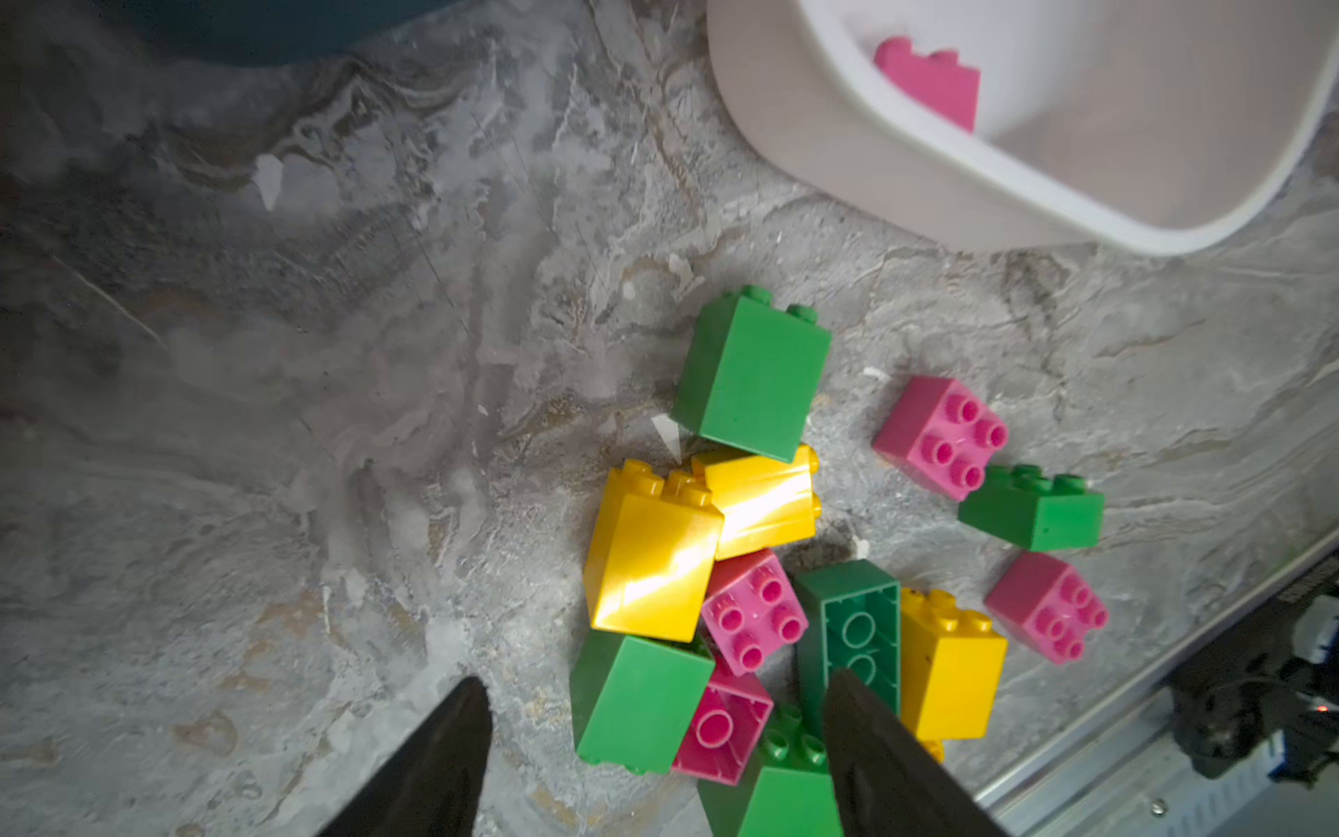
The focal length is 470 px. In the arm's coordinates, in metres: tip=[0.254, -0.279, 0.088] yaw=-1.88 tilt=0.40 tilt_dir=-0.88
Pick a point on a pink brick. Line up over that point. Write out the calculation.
Pink brick: at (755, 620)
Spot straight below the gripper: (616, 600)
Error right in the image ~ 0.051 m
Error up in the image ~ -0.018 m
Image right, in the arm's axes = (cos(yaw), sin(yaw)) = (cos(-1.88), sin(-1.88)) = (-0.304, -0.953)
Image up, in the arm's axes = (-sin(yaw), cos(yaw)) = (0.953, -0.304)
Move = error right * image right + error up * image up = 0.051 * (-0.304, -0.953) + (-0.018) * (0.953, -0.304) = (-0.033, -0.043) m
New position = tip + move = (0.254, -0.279) + (-0.033, -0.043) = (0.221, -0.322) m
Length of the move = sqrt((-0.033)**2 + (-0.043)**2) = 0.054 m
Lined up to begin with (within 0.02 m)? 0.054 >= 0.02, so no
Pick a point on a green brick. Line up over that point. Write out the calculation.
Green brick: at (639, 681)
Spot straight below the gripper: (616, 600)
Error right in the image ~ 0.007 m
Error up in the image ~ -0.026 m
Image right, in the arm's axes = (cos(yaw), sin(yaw)) = (cos(-1.88), sin(-1.88)) = (-0.304, -0.953)
Image up, in the arm's axes = (-sin(yaw), cos(yaw)) = (0.953, -0.304)
Move = error right * image right + error up * image up = 0.007 * (-0.304, -0.953) + (-0.026) * (0.953, -0.304) = (-0.027, 0.001) m
New position = tip + move = (0.254, -0.279) + (-0.027, 0.001) = (0.227, -0.278) m
Length of the move = sqrt((-0.027)**2 + 0.001**2) = 0.027 m
Lined up to begin with (within 0.02 m)? 0.027 >= 0.02, so no
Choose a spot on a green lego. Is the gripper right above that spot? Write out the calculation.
Green lego: at (760, 350)
Spot straight below the gripper: (616, 600)
Error right in the image ~ 0.042 m
Error up in the image ~ 0.067 m
Image right, in the arm's axes = (cos(yaw), sin(yaw)) = (cos(-1.88), sin(-1.88)) = (-0.304, -0.953)
Image up, in the arm's axes = (-sin(yaw), cos(yaw)) = (0.953, -0.304)
Move = error right * image right + error up * image up = 0.042 * (-0.304, -0.953) + 0.067 * (0.953, -0.304) = (0.051, -0.060) m
New position = tip + move = (0.254, -0.279) + (0.051, -0.060) = (0.305, -0.339) m
Length of the move = sqrt(0.051**2 + (-0.060)**2) = 0.079 m
Lined up (within 0.02 m)? 0.079 >= 0.02, so no
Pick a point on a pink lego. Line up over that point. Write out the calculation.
Pink lego: at (1043, 602)
Spot straight below the gripper: (616, 600)
Error right in the image ~ 0.180 m
Error up in the image ~ -0.028 m
Image right, in the arm's axes = (cos(yaw), sin(yaw)) = (cos(-1.88), sin(-1.88)) = (-0.304, -0.953)
Image up, in the arm's axes = (-sin(yaw), cos(yaw)) = (0.953, -0.304)
Move = error right * image right + error up * image up = 0.180 * (-0.304, -0.953) + (-0.028) * (0.953, -0.304) = (-0.081, -0.163) m
New position = tip + move = (0.254, -0.279) + (-0.081, -0.163) = (0.173, -0.442) m
Length of the move = sqrt((-0.081)**2 + (-0.163)**2) = 0.182 m
Lined up to begin with (within 0.02 m)? 0.182 >= 0.02, so no
